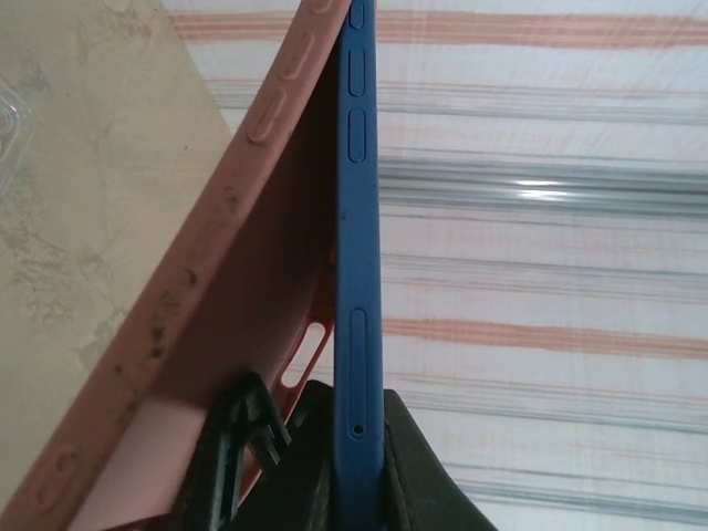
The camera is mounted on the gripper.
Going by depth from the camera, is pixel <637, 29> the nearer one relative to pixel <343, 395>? no
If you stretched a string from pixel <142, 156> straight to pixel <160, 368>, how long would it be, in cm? ~45.7 cm
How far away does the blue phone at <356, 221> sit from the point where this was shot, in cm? The camera is 7.7 cm from the blue phone at <356, 221>.
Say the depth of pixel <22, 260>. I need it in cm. About 31.7 cm.
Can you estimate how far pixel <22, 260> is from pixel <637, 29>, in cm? 62.0 cm or so.
